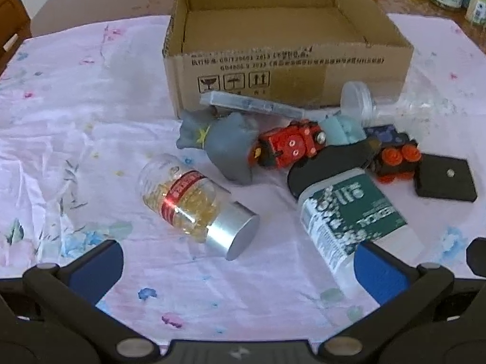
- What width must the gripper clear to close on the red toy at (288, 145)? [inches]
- 1.3 inches
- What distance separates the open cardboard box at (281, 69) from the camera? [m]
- 0.330 metres
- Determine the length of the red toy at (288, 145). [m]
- 0.061 metres
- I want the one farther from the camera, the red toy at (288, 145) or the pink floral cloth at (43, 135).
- the pink floral cloth
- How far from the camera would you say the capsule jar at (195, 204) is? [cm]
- 24.7 centimetres
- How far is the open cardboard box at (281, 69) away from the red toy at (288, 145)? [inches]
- 3.5 inches
